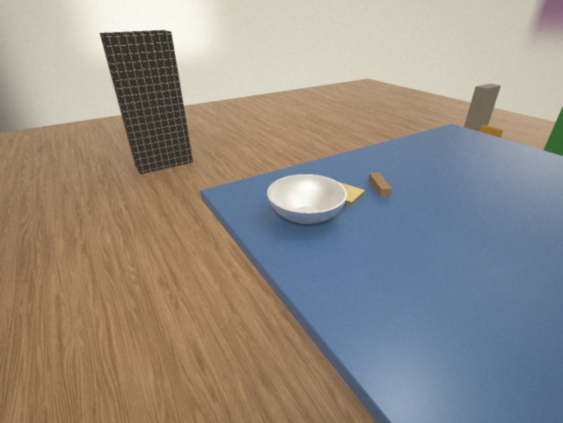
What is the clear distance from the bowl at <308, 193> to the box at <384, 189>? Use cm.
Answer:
12.1
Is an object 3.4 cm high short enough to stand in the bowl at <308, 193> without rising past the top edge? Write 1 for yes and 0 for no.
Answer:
1
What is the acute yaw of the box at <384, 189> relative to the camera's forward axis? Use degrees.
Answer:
5
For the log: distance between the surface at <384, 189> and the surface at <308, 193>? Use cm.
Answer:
18.9
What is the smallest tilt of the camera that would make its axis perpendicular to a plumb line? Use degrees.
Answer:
32
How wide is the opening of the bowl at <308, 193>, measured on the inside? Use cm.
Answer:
16.5
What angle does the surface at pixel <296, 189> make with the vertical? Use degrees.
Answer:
39
